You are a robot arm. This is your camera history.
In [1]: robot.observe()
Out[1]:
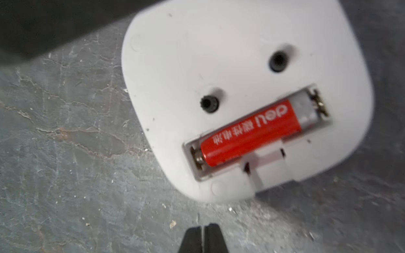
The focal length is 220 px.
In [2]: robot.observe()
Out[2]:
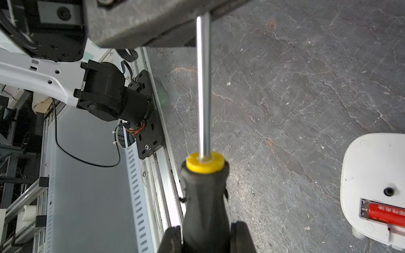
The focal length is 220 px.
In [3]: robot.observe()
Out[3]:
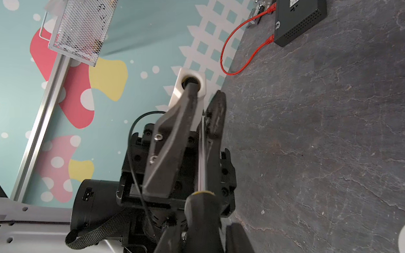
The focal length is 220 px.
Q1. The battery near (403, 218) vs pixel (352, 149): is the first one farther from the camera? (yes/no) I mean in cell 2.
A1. no

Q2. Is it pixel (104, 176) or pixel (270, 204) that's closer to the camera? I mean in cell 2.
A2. pixel (270, 204)

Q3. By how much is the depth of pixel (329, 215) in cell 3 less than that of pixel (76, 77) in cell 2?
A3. 76 millimeters

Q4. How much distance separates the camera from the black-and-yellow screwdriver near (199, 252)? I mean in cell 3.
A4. 70 millimeters

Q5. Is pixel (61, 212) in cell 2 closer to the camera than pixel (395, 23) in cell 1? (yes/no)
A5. no

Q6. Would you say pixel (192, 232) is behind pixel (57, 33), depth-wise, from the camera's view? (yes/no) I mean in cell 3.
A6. no

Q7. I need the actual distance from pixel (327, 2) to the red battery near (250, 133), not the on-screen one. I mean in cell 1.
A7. 52 millimeters

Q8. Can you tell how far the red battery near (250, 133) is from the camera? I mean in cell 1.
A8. 89 millimeters

